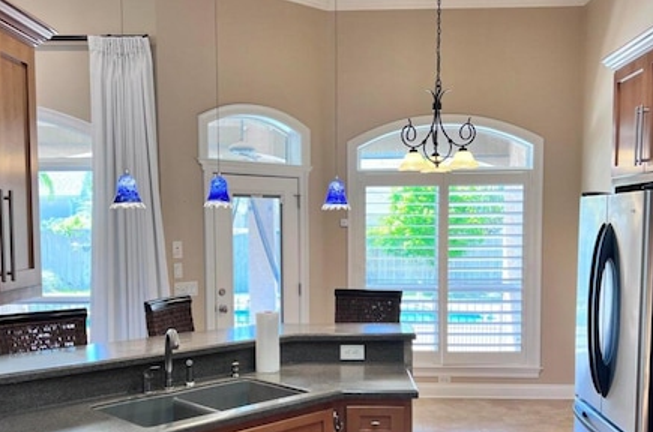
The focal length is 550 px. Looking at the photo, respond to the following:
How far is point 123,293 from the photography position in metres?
4.14

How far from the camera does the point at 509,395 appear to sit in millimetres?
5276

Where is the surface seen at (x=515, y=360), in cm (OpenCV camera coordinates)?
(181, 139, 525)

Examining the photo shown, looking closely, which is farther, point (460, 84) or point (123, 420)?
point (460, 84)

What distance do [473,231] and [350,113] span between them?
5.35 ft

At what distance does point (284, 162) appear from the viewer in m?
5.14

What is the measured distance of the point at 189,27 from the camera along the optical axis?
445 centimetres

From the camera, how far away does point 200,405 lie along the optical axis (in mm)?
2600

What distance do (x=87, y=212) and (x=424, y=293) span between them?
10.0 feet

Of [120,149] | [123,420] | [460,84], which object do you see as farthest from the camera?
[460,84]

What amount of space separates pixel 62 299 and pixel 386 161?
3078 millimetres

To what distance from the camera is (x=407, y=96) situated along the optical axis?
5248mm

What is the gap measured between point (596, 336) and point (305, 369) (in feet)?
5.05

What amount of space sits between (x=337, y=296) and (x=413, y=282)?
1490mm

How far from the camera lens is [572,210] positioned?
5165mm

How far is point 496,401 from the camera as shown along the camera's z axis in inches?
205

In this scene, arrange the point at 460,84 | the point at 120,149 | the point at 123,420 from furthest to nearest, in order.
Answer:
1. the point at 460,84
2. the point at 120,149
3. the point at 123,420

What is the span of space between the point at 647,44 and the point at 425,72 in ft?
8.22

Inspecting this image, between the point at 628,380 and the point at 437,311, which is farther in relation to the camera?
the point at 437,311

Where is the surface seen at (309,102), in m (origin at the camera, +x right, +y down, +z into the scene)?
(-0.15, -1.06, 5.18)

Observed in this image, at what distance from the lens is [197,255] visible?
449cm

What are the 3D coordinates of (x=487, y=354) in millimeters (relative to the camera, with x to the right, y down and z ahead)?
(1541, 1330, 5263)

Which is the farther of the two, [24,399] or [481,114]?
[481,114]
